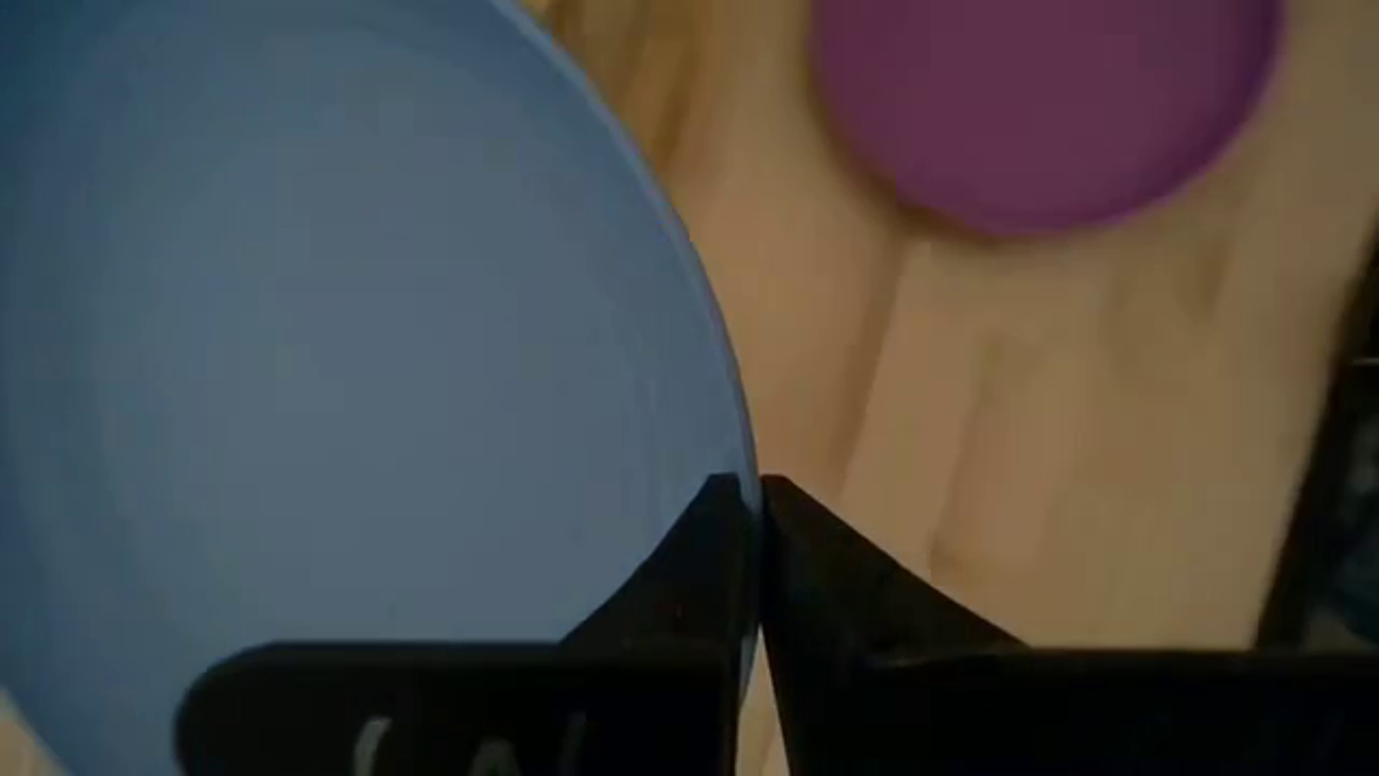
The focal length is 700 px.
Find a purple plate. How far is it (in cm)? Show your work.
Position in the image: (1037, 111)
Edges: (832, 117), (1246, 117)
Apparent span = 1246 - 832 = 414 px
Physical span ≈ 17.3 cm
Depth = focal length × physical span / apparent span = 700 × 17.3 / 414 = 29.3 cm
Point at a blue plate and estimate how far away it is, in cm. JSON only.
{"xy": [375, 417], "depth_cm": 14.1}
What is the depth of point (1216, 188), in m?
0.314
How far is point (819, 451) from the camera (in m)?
0.329
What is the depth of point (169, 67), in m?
0.134
